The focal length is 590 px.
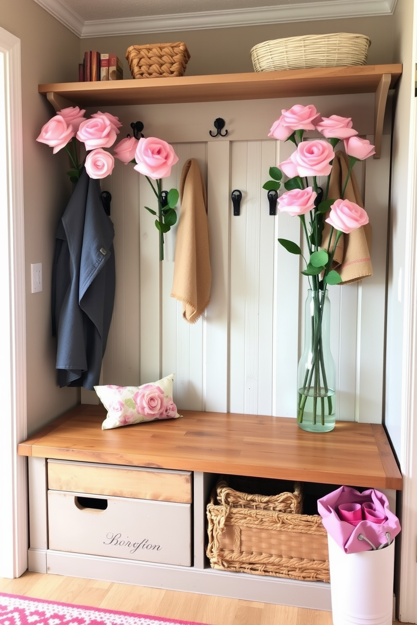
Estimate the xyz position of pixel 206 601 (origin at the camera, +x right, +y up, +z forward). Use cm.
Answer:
(-1, -102, 206)

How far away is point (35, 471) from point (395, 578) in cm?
137

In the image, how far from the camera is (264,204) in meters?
2.48

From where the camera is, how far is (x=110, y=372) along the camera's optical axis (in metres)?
2.71

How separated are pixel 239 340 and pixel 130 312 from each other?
1.69ft

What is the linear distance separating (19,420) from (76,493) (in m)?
0.35

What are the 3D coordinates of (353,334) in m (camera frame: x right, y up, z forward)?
(0.60, -0.09, 2.44)

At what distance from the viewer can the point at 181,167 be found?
8.30 ft

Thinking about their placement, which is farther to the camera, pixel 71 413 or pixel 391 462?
pixel 71 413

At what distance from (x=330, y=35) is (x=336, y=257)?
79cm

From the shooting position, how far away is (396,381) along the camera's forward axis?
211cm

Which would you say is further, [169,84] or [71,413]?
[71,413]

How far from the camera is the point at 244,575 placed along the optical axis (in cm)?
208

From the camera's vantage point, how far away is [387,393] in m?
2.35

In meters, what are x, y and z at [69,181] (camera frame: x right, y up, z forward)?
(-0.61, 0.58, 2.60)

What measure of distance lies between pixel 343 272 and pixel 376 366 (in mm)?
449

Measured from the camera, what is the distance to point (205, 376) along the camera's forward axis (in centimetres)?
261

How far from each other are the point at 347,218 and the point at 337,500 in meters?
0.97

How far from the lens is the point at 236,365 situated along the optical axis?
258 centimetres

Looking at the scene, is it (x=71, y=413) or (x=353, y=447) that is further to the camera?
(x=71, y=413)

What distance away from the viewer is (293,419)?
251 centimetres
